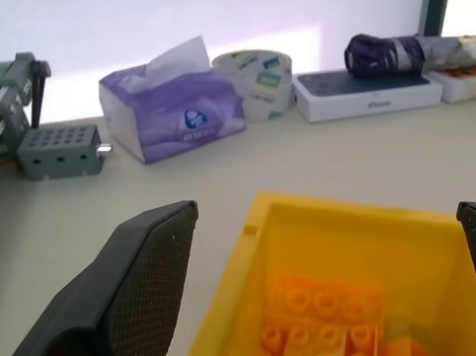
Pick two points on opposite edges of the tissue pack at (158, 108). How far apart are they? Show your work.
Actual size: about 13.5 cm
Edges: (108, 125), (231, 84)
Apparent size = sqrt((231 - 108)^2 + (125 - 84)^2) = 130 px
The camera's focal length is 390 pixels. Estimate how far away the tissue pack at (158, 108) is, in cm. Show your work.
Distance = focal length * actual size / apparent size = 390 * 13.5 / 130 = 40.5 cm
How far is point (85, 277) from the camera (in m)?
0.064
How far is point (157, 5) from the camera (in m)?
0.602
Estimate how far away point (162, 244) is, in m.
0.077
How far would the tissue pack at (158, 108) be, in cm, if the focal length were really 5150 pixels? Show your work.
Distance = focal length * actual size / apparent size = 5150 * 13.5 / 130 = 534.8 cm
